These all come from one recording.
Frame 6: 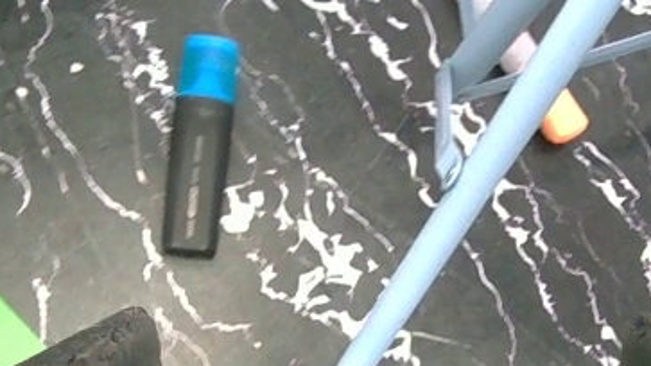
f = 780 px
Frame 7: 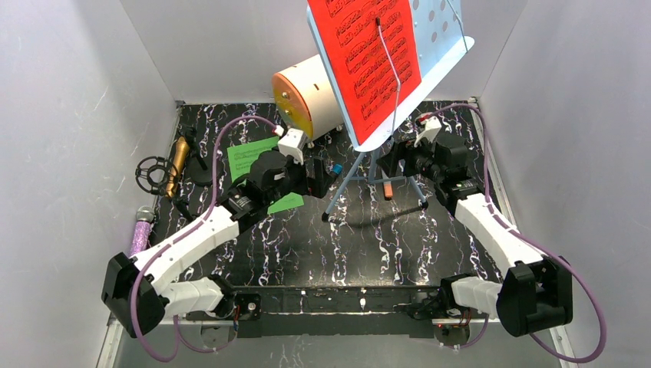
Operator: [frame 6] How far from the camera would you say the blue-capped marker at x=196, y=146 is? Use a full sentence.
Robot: The depth of the blue-capped marker at x=196, y=146 is 14.0 in.
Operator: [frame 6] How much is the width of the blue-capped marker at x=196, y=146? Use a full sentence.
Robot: The true width of the blue-capped marker at x=196, y=146 is 1.1 in.
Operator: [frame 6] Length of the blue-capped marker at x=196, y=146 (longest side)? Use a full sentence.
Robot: Measured end to end, the blue-capped marker at x=196, y=146 is approximately 4.2 in.
